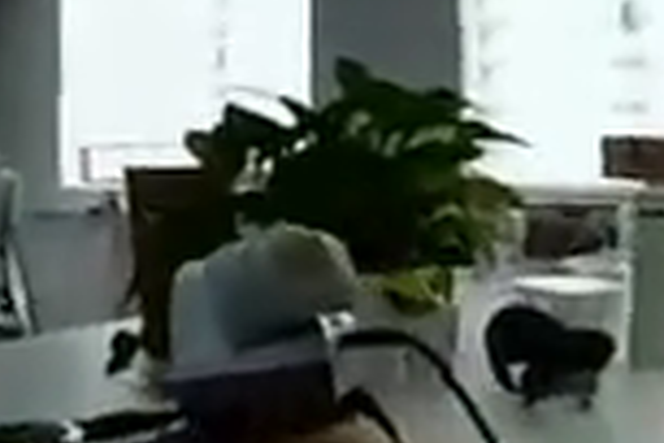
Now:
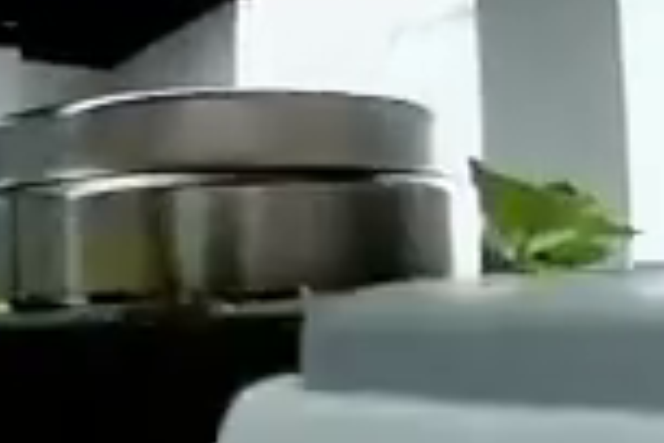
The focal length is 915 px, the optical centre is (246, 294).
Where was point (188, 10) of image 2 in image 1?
out of view
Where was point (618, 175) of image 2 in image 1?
[452, 69]
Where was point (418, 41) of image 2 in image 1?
out of view
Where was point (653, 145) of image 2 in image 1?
[484, 33]
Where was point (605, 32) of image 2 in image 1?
out of view
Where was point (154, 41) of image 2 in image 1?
out of view
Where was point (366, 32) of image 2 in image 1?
out of view
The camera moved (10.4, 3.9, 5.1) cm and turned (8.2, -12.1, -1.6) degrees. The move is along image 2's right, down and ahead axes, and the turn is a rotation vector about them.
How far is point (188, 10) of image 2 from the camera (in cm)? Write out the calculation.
In image 1: out of view, so can't triangulate
Depth by eye ≈ 494.2 cm
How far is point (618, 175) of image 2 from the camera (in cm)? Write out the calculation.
In image 1: (452, 69)
Lens distortion: too large to triangulate
Depth by eye ≈ 256.2 cm
